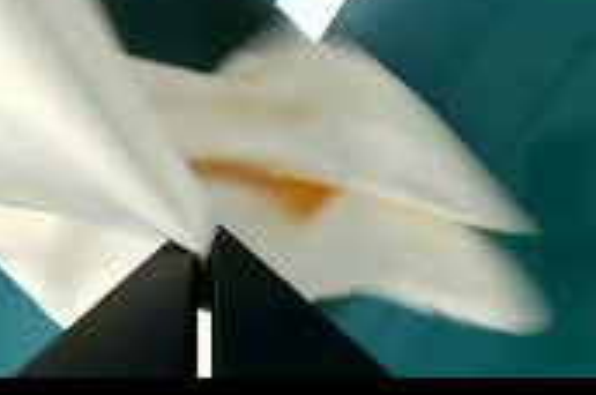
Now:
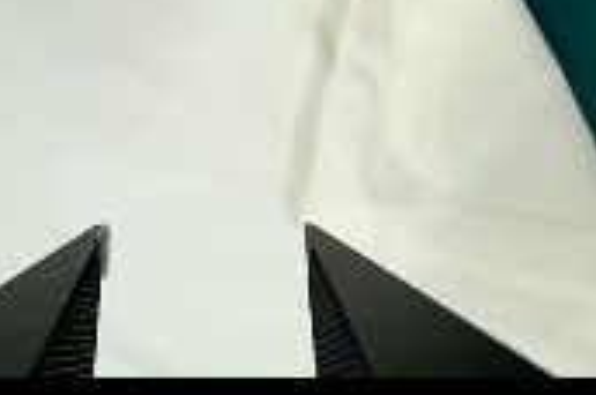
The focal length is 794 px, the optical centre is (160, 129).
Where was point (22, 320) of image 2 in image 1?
on the gripper
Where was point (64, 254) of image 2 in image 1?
on the gripper
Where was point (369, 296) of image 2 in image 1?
on the gripper
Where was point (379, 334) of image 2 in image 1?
on the gripper
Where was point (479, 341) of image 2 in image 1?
on the gripper
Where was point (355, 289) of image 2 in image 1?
on the gripper
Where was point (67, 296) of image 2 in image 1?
on the gripper
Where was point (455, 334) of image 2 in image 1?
on the gripper
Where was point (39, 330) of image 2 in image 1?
on the gripper
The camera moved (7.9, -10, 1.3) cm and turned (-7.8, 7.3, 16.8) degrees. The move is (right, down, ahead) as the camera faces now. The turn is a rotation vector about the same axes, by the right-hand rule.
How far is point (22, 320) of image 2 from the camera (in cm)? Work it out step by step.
In image 1: it moves with the camera, so can't triangulate
Depth ≈ 12.0 cm
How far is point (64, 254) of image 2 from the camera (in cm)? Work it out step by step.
In image 1: it moves with the camera, so can't triangulate
Depth ≈ 15.0 cm
